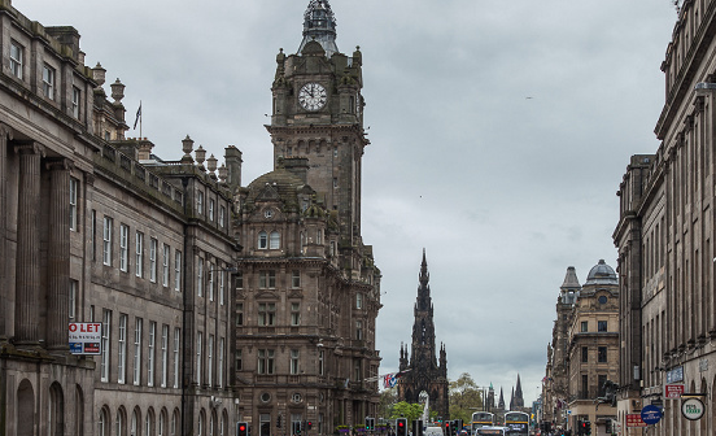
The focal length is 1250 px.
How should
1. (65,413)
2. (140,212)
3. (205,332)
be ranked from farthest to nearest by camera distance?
1. (205,332)
2. (140,212)
3. (65,413)

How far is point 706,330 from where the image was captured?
39.1 m

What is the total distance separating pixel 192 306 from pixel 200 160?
1675 centimetres

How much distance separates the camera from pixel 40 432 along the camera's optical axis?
4139 centimetres

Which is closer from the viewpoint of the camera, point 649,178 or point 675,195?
point 675,195

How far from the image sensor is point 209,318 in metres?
67.6

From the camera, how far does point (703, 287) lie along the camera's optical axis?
39699 mm

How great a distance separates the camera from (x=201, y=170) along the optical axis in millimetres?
68074

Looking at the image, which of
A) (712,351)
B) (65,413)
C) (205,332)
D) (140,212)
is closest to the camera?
(712,351)

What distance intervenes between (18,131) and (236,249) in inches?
1297

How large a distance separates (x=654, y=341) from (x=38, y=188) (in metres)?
31.6

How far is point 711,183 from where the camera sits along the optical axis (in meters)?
37.2

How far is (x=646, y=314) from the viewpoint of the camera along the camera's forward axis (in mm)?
66299

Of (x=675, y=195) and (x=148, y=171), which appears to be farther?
(x=148, y=171)

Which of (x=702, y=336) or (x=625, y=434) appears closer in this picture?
(x=702, y=336)

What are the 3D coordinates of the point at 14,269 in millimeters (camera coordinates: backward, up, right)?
(-41422, -1694, -11343)

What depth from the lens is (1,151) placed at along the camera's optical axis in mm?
38804

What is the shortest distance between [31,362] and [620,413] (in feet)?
146

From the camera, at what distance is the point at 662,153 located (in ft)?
180

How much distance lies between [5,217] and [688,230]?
75.9ft

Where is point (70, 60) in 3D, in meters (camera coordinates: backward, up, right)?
(-44.97, 5.66, -10.32)

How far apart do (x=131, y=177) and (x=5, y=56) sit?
15691mm

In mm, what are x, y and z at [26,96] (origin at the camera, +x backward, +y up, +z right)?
(-40291, 3904, -10667)
